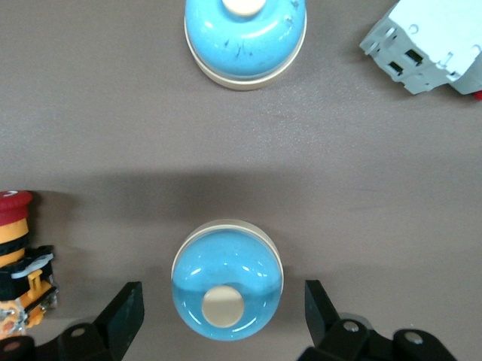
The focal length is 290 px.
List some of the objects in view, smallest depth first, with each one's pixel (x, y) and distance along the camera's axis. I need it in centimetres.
- white plastic device: [425, 45]; 12.7 cm
- blue dome button: [239, 44]; 13.1 cm
- blue dome button: [227, 274]; 14.0 cm

